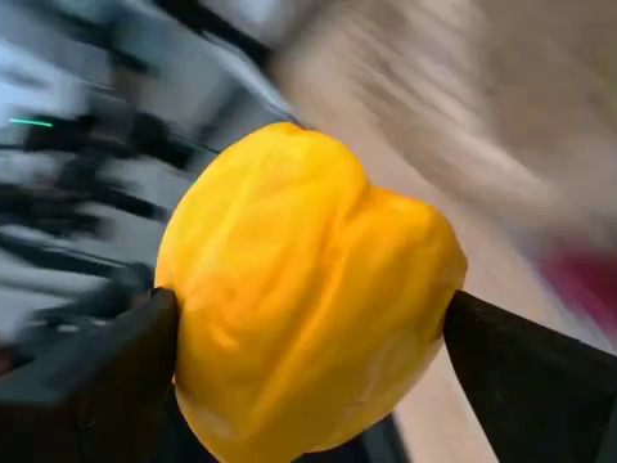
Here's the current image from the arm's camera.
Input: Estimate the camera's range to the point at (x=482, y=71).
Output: 15.0 inches, roughly.
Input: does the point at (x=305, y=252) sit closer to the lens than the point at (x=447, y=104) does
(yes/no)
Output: yes
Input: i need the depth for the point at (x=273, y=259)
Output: About 3.5 inches.
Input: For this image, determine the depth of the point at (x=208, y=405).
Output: 3.6 inches or so.
